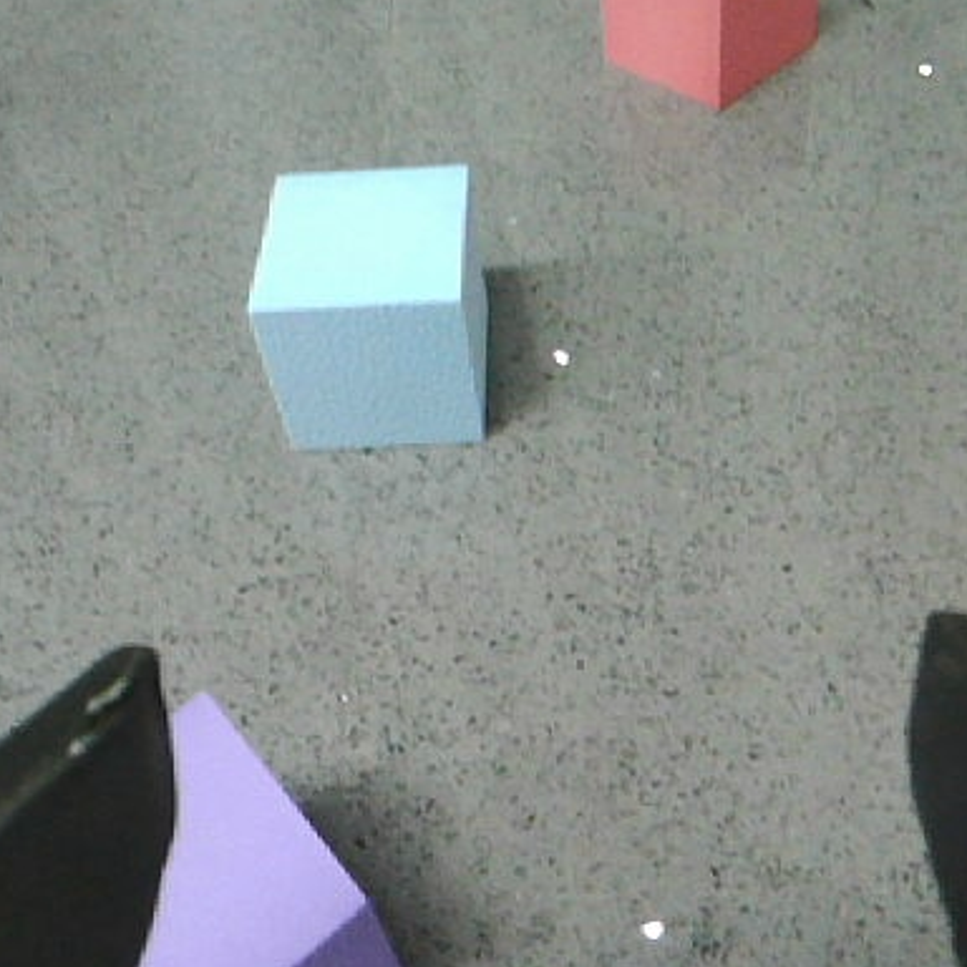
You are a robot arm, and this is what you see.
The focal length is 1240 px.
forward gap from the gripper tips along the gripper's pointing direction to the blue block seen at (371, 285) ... 0.23 metres
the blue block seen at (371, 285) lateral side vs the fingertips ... Left
